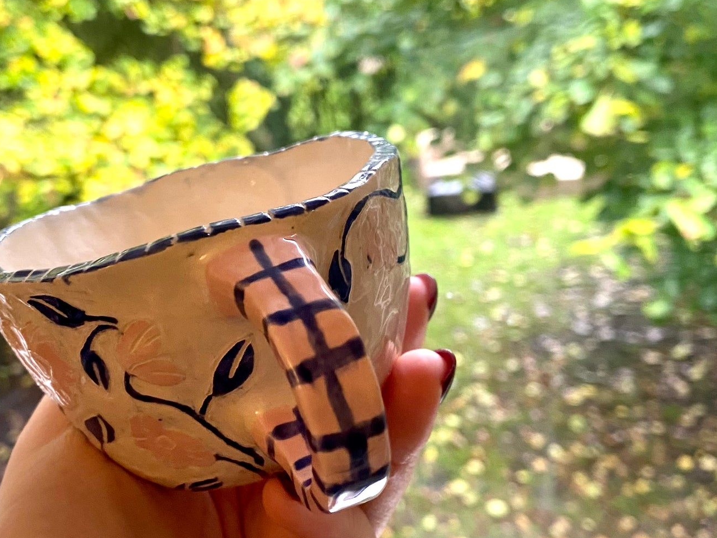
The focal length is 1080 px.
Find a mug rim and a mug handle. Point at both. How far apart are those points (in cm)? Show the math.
Mug rim: at (186, 236), depth ≈ 25.5 cm
Mug handle: at (312, 370), depth ≈ 24.1 cm
Gap in the image plane ≈ 4.2 cm
Depth gap = 25.5 - 24.1 = 1.4 cm
Straight-line distance = sqrt(gap in the image plane^2 + depth gap^2) = sqrt(4.2^2 + 1.4^2) = 4.4 cm
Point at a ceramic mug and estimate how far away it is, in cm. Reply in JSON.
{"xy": [219, 315], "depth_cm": 25.9}
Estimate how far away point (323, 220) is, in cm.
26.4
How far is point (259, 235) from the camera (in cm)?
25.5
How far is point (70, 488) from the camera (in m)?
0.338
